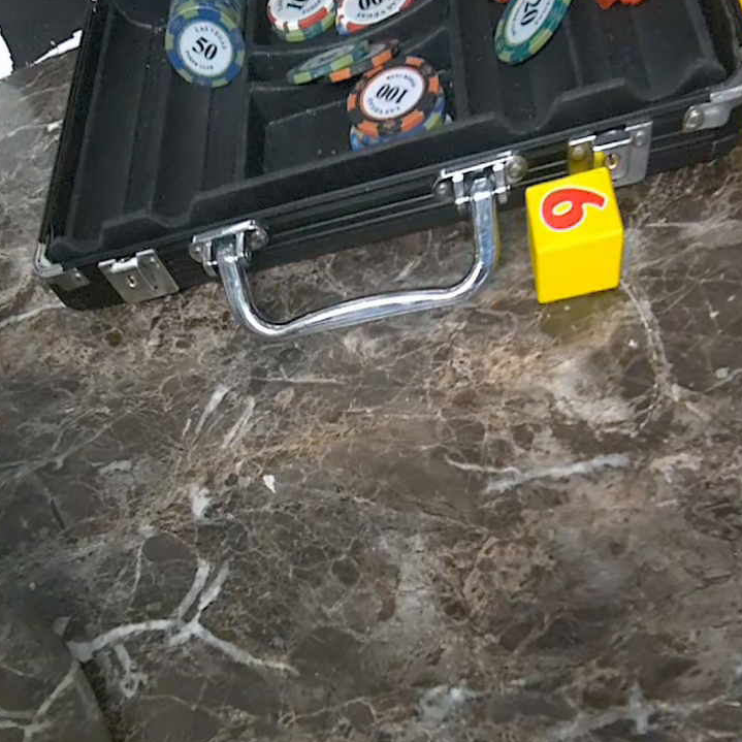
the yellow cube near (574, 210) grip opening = 29mm.
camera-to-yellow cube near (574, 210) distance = 231mm.
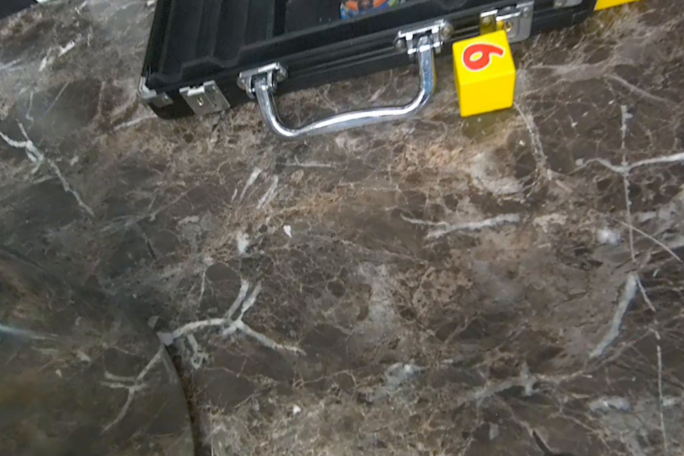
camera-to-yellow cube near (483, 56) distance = 233mm.
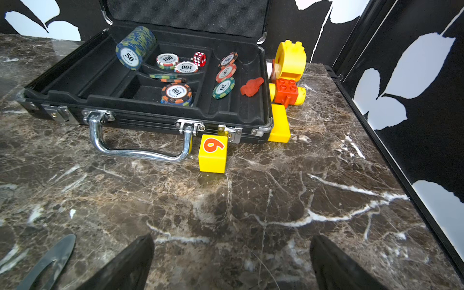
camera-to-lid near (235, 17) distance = 282mm.
